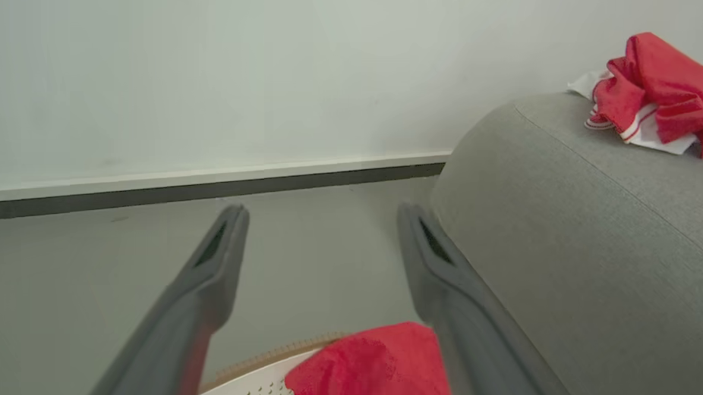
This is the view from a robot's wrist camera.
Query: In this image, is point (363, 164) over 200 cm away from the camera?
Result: no
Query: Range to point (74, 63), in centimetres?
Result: ~46.9 cm
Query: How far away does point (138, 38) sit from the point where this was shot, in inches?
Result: ~19.1 in
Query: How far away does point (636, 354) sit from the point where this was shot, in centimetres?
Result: ~40.5 cm
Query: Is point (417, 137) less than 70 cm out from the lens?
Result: no
